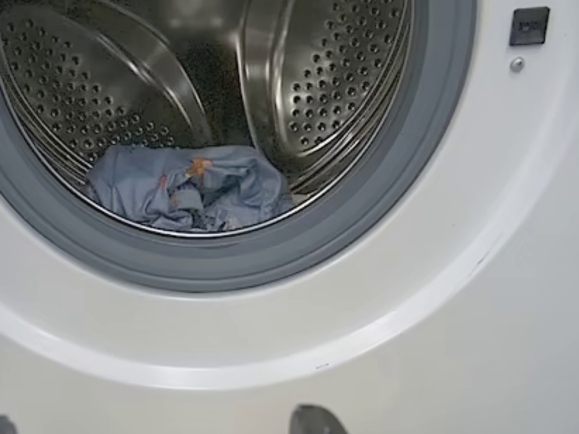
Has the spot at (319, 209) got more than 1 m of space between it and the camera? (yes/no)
No
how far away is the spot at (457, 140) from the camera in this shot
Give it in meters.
Roughly 0.464 m
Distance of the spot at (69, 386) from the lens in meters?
Roughly 0.478 m
